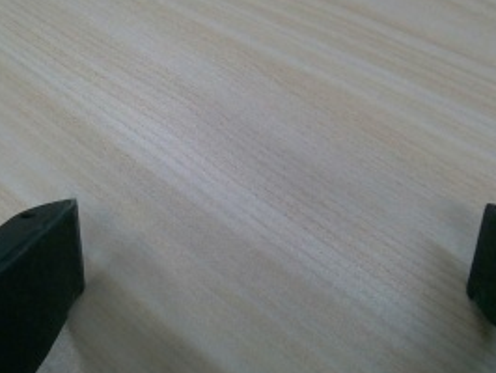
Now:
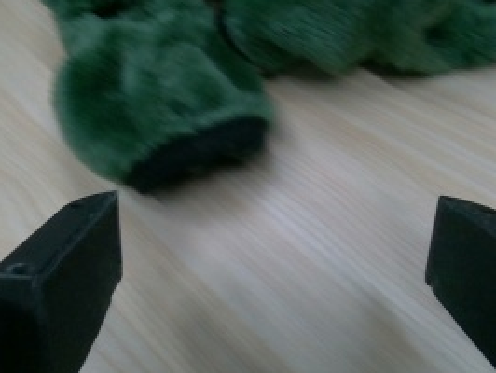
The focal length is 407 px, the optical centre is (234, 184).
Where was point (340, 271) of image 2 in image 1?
[192, 186]
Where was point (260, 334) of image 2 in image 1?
[97, 262]
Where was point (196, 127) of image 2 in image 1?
moved
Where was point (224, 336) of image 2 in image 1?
hidden
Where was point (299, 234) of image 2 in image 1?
[148, 151]
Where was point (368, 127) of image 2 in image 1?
[232, 35]
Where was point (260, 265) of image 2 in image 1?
[101, 188]
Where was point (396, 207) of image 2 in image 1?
[257, 115]
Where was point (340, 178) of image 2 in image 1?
[198, 89]
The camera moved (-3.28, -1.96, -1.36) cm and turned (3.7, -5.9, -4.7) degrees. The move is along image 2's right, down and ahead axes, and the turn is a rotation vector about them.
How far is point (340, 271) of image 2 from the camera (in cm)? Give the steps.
Match in image 1: (192, 186)
Lens distortion: small
Corrected for the turn = (192, 186) rotated by (-3.7, 5.9, 4.7) degrees = (233, 211)
Shift in x = 233 - 340 = -107 px
Pixels from centre = 233 - 234 = -1 px
Depth = (focal length * move right - pixels from centre * move ahead) / shift = (407 * (-3.28) - (-1) * (-1.36)) / (-107) = (-1334.96 - 1.36) / (-107) = -1336.32 / (-107) = 12.5 cm
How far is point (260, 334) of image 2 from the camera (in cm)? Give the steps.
Match in image 1: (97, 262)
Lens distortion: small
Corrected for the turn = (97, 262) rotated by (-3.7, 5.9, 4.7) degrees = (134, 277)
Shift in x = 134 - 260 = -126 px
Pixels from centre = 134 - 234 = -100 px
Depth = (focal length * move right - pixels from centre * move ahead) / shift = (407 * (-3.28) - (-100) * (-1.36)) / (-126) = (-1334.96 - 136) / (-126) = -1470.96 / (-126) = 11.7 cm
